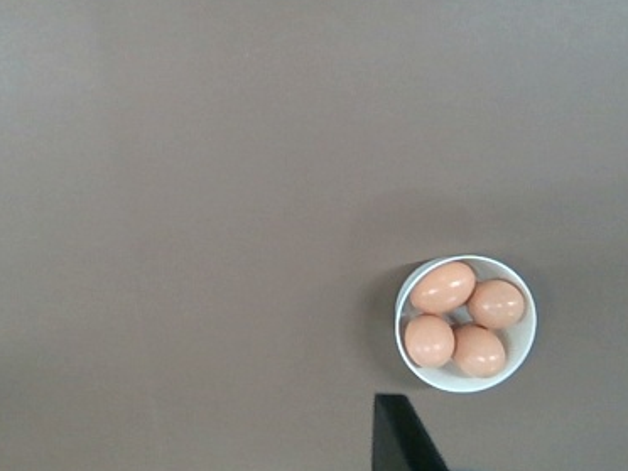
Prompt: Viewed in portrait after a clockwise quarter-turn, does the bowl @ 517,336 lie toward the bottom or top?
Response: bottom

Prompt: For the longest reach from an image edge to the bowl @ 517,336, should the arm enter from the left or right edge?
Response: left

